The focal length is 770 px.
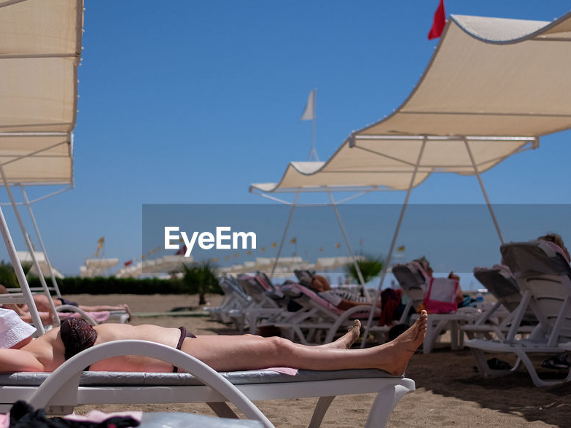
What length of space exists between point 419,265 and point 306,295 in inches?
55.0

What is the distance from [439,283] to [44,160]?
5.45 metres

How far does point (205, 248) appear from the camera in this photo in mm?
22875

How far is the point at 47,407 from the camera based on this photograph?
3.10 meters

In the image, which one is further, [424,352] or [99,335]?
[424,352]

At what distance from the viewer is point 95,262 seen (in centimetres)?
2790

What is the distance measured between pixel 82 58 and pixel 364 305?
483 centimetres

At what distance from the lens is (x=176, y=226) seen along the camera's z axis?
86.4 feet

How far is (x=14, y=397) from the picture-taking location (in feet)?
10.3

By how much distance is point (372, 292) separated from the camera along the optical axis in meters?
14.5

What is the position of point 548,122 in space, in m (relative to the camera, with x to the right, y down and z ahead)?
(2.88, -1.00, 8.42)

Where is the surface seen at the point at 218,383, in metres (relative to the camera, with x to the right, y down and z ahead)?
(-0.27, 0.68, 3.05)

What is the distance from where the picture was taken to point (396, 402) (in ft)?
11.1

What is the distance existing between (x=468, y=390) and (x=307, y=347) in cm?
243

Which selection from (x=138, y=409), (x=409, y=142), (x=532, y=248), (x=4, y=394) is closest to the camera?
(x=4, y=394)

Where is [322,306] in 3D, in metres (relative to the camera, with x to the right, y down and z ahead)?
(0.44, 1.09, 8.96)

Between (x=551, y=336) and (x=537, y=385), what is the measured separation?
37 centimetres

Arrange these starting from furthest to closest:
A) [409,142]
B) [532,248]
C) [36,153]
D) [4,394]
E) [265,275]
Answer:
[265,275] > [409,142] > [36,153] > [532,248] > [4,394]

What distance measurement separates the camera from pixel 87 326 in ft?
10.8

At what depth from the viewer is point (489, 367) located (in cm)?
647

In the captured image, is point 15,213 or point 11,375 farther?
point 15,213

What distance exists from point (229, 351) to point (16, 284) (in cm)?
1573

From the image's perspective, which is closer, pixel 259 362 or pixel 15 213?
pixel 259 362
